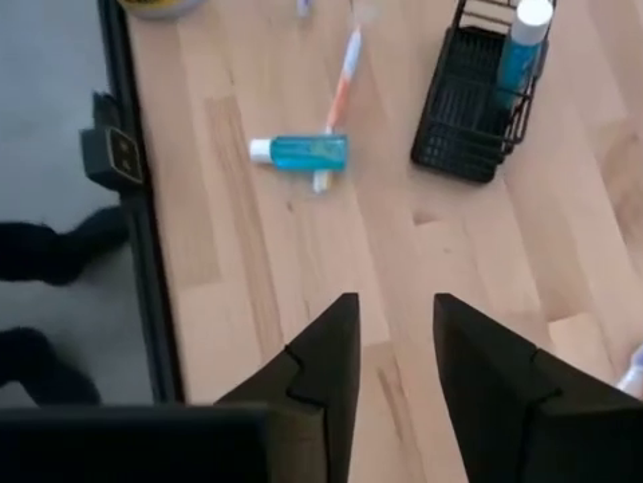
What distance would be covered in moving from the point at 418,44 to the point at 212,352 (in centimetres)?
36.1

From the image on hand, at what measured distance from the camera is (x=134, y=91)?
46.2cm

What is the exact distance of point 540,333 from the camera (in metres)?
0.37

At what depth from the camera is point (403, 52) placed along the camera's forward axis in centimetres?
43.5

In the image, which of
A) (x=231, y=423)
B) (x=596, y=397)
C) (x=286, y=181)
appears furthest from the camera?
(x=286, y=181)

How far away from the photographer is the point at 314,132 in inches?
16.92

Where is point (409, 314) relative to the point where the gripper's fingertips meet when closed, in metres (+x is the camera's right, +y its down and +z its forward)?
(0.060, 0.048, 0.282)

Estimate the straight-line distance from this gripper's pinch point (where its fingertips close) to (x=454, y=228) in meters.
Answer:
0.31

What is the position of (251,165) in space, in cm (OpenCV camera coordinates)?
(-6.7, -7.4, 43.0)

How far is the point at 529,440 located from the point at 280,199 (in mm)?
375

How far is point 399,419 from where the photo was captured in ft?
1.23

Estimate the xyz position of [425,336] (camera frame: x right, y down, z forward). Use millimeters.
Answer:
(94, 85, 385)

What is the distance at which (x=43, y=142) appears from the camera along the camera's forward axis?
47.0 centimetres

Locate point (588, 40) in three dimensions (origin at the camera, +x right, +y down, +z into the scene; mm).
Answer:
(274, -205, 417)

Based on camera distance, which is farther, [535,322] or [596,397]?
[535,322]

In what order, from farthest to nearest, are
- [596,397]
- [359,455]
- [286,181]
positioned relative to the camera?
[286,181] > [359,455] > [596,397]

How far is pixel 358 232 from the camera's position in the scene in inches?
16.04

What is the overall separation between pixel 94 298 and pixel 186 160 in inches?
6.26

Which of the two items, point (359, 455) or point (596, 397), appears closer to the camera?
point (596, 397)

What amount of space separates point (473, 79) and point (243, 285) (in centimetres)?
29.3

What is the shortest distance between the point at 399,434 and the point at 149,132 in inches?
14.65

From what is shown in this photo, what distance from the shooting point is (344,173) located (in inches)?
16.49

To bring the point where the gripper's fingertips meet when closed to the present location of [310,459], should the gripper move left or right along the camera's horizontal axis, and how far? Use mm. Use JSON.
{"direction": "left", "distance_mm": 22}

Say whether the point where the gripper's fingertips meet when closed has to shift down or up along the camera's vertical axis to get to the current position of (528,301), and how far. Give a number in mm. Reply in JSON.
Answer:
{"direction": "down", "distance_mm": 37}

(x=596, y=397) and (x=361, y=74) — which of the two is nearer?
(x=596, y=397)

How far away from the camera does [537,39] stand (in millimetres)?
278

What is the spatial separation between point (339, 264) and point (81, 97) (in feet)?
1.06
